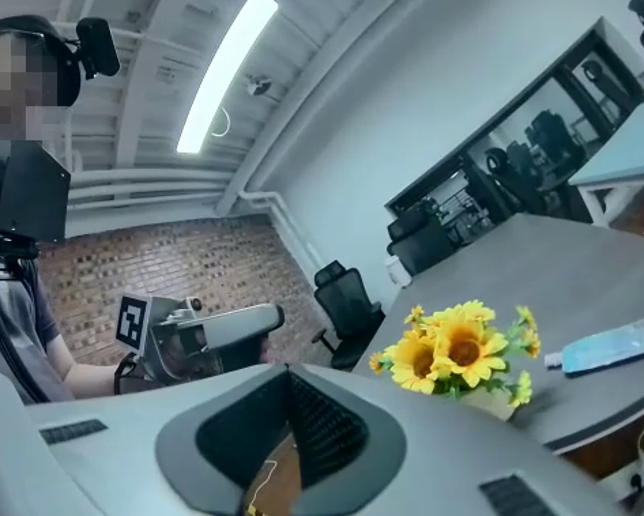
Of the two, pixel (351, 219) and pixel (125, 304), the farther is pixel (351, 219).
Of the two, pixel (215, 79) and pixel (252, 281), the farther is pixel (252, 281).
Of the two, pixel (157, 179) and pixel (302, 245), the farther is pixel (302, 245).
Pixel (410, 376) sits 22 cm from the camera.
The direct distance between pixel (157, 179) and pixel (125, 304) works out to 194 cm.
